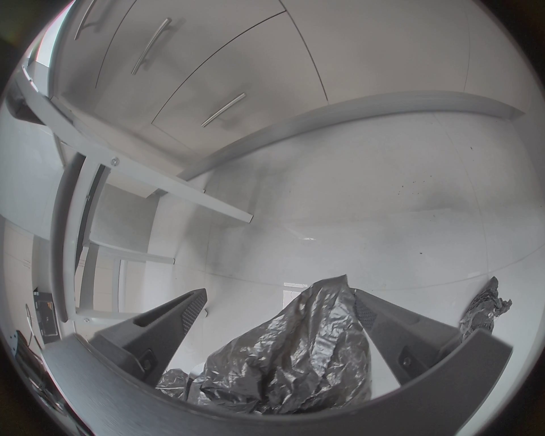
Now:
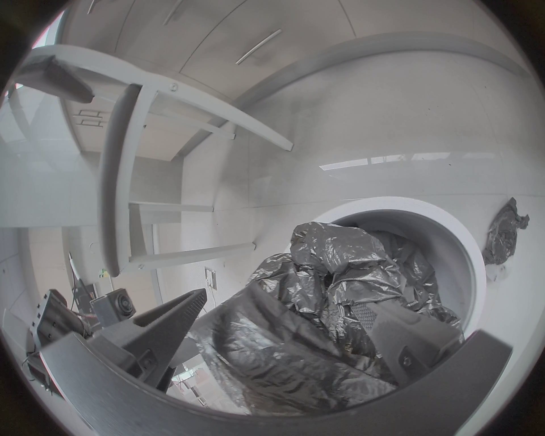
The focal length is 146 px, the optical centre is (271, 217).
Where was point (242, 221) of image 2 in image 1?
[198, 284]
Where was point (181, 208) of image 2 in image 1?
[143, 256]
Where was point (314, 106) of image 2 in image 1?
[279, 177]
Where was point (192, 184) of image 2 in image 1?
[161, 228]
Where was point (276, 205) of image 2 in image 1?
[230, 278]
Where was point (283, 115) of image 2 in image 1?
[249, 181]
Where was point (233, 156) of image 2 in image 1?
[199, 213]
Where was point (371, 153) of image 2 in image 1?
[330, 238]
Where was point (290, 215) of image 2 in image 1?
[241, 291]
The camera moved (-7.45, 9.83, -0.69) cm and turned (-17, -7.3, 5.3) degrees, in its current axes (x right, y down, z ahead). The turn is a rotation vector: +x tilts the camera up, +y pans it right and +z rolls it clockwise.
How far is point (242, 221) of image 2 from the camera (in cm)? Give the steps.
In image 1: (198, 284)
Lens distortion: too large to triangulate
Depth by eye ≈ 57.6 cm
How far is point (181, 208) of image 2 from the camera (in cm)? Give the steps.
In image 1: (143, 256)
Lens distortion: too large to triangulate
Depth by eye ≈ 59.8 cm
